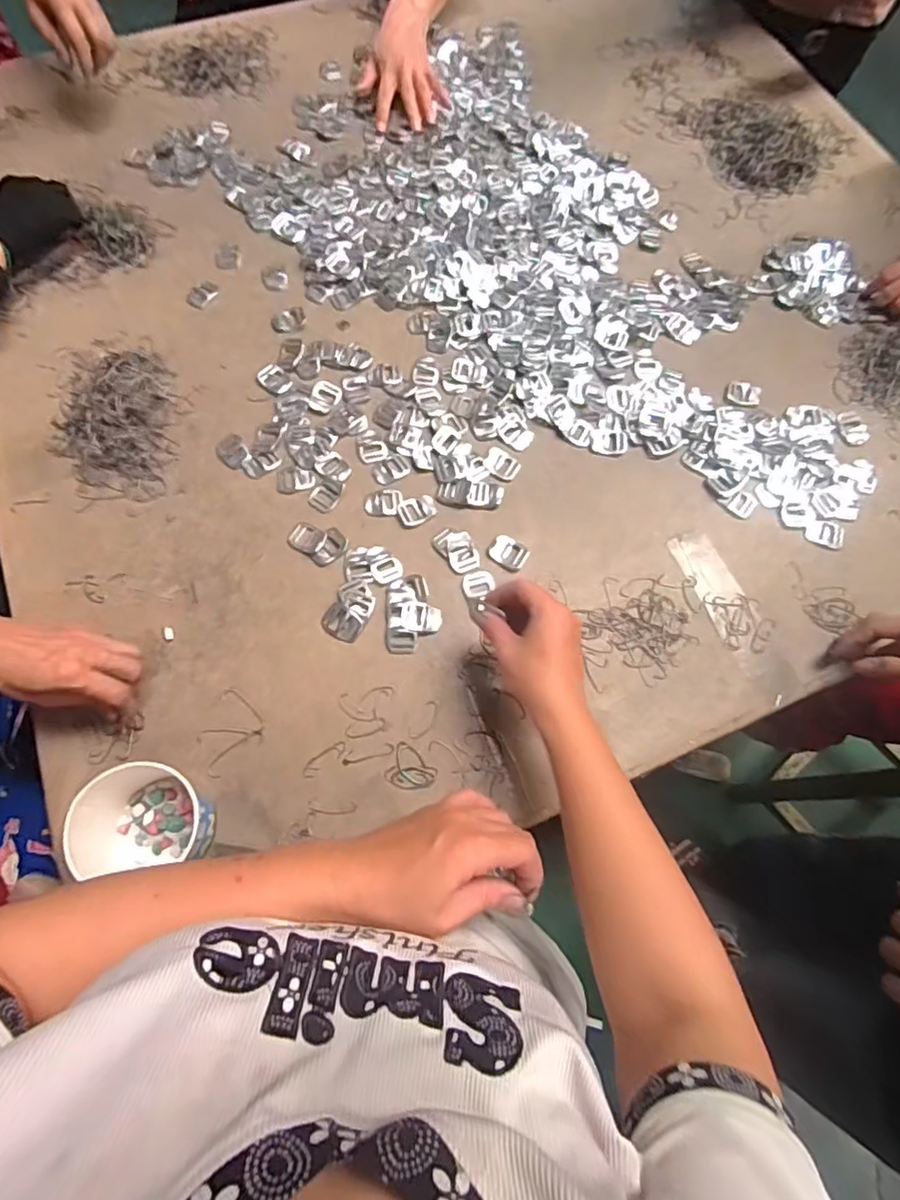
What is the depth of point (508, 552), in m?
0.59
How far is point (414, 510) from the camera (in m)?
0.61
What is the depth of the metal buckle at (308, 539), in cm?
59.7
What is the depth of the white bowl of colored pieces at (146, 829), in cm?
47.4
